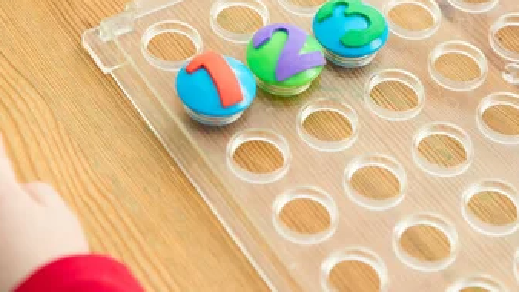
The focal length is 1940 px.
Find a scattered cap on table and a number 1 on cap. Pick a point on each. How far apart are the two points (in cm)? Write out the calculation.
Scattered cap on table: pixel (215, 88), depth ≈ 95.2 cm
Number 1 on cap: pixel (218, 77), depth ≈ 95.4 cm
Offset across the image ≈ 0.5 cm
Depth offset = 95.4 - 95.2 = 0.2 cm
Straight-line distance = √(offset across the image² + depth offset²) = √(0.5² + 0.2²) = 0.5 cm
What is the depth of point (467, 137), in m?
0.974
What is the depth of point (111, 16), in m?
0.994
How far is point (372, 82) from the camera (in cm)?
99.2
